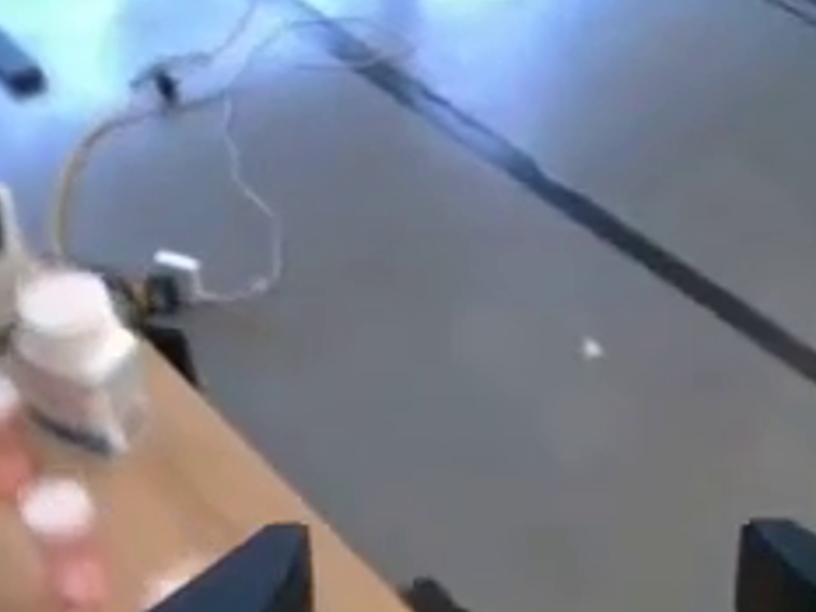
how long the bottle at column 75, row 347 is? Tell me briefly.

I'd put the bottle at column 75, row 347 at 3.2 in.

i need the depth for the bottle at column 75, row 347
Tell me briefly.

Its depth is about 19.3 in.

Any idea how wide the bottle at column 75, row 347 is? Tell me briefly.

The bottle at column 75, row 347: about 2.1 in.

